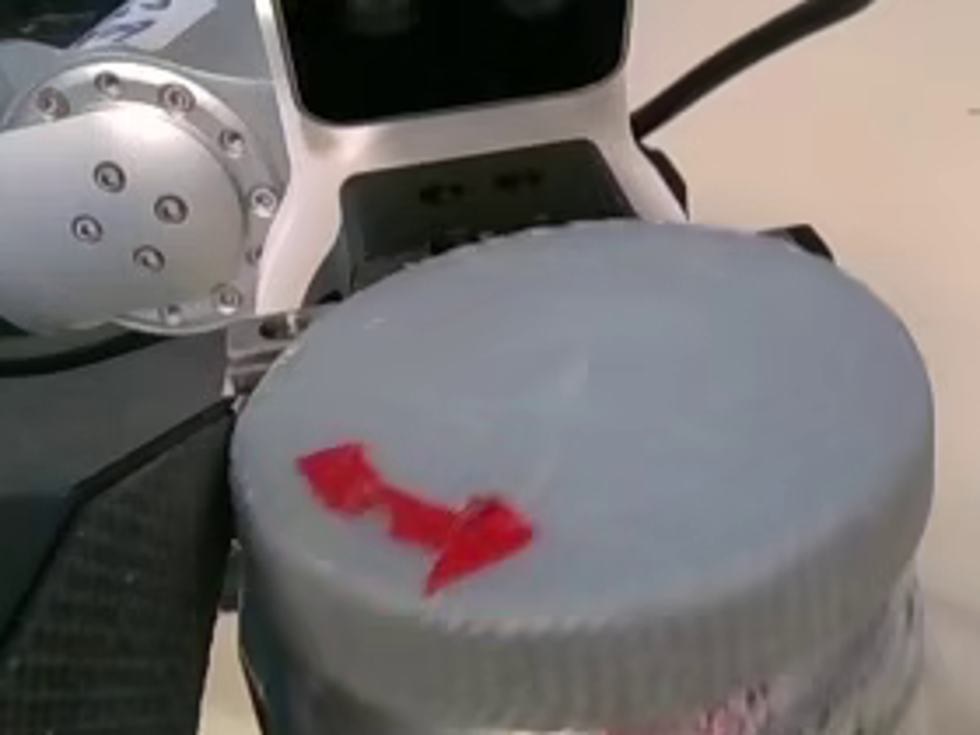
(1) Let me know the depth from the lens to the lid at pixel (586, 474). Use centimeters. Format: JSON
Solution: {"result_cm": 8.9}
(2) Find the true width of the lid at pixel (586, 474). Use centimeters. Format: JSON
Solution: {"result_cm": 4.6}
